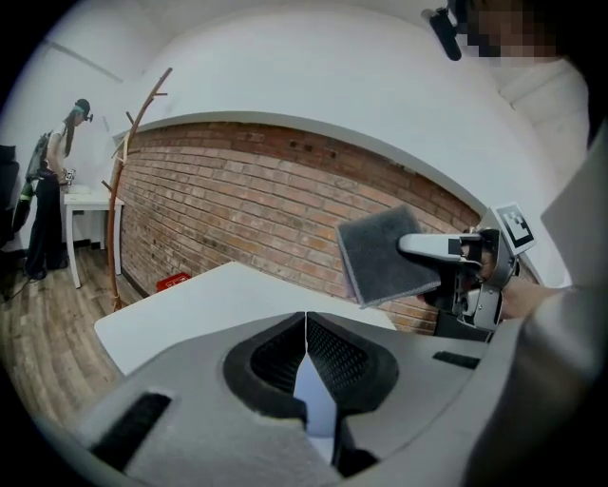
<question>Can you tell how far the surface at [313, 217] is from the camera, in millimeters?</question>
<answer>About 626 mm.</answer>
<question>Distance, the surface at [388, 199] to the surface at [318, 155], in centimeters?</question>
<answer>Somewhere around 37.5 cm.</answer>
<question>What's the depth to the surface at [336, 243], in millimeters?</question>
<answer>Somewhere near 626 mm.</answer>
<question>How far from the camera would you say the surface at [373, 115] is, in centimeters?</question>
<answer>Close to 41.3 cm.</answer>
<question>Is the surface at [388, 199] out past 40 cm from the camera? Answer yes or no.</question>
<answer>Yes.</answer>
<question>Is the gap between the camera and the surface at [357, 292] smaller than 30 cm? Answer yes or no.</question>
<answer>Yes.</answer>
